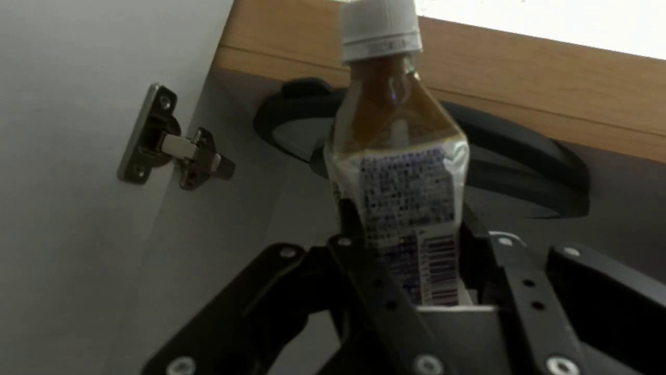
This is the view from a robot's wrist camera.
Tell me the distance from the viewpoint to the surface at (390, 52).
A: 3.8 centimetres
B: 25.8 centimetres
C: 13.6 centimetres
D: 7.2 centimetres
C
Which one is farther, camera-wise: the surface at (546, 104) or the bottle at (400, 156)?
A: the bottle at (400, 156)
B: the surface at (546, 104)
B
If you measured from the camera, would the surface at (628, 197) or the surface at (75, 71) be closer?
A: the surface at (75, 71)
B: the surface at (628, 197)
A
